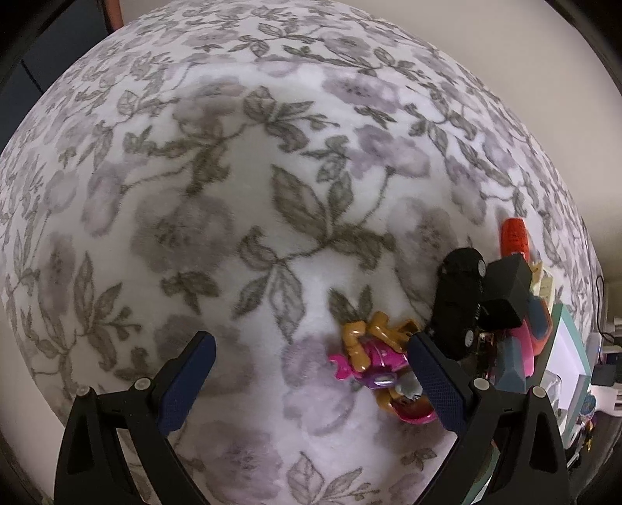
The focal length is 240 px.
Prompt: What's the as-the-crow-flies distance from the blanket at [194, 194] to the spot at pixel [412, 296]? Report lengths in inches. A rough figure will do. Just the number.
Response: 6

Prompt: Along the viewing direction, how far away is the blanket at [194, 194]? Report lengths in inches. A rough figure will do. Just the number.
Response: 5

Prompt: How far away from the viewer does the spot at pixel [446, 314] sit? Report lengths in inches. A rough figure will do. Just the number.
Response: 5

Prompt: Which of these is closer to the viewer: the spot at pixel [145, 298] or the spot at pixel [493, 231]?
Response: spot at pixel [145, 298]

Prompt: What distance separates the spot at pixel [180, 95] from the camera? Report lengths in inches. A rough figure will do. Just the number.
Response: 6

